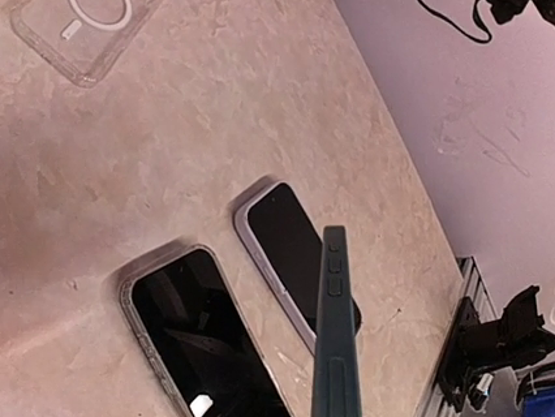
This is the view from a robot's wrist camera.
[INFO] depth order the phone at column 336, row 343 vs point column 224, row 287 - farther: point column 224, row 287
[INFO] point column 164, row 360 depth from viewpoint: 243 millimetres
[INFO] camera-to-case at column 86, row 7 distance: 286 millimetres
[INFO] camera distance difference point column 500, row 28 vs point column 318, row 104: 102 millimetres
